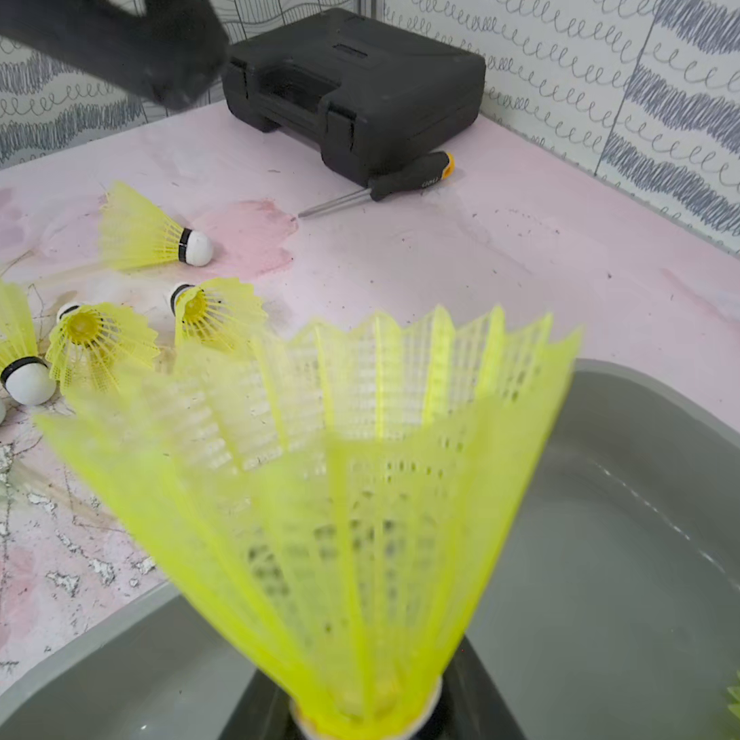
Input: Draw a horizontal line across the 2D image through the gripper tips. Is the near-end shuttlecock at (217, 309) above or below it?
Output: Above.
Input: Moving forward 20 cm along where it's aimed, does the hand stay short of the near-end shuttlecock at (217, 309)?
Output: Yep.
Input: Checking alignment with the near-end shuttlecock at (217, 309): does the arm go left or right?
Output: left
